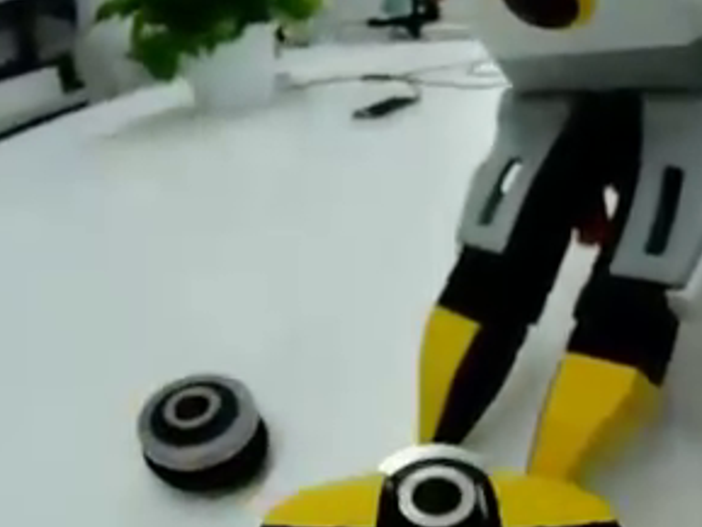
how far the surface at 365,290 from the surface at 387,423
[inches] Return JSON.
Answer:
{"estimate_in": 3.6}
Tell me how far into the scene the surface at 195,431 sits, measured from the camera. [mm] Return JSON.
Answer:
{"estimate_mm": 149}
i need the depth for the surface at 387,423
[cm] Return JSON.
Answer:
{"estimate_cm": 17.1}
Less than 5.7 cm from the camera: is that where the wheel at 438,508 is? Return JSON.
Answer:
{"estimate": false}
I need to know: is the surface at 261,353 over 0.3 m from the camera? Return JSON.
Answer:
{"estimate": false}
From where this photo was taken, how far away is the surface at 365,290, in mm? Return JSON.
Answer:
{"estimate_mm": 252}
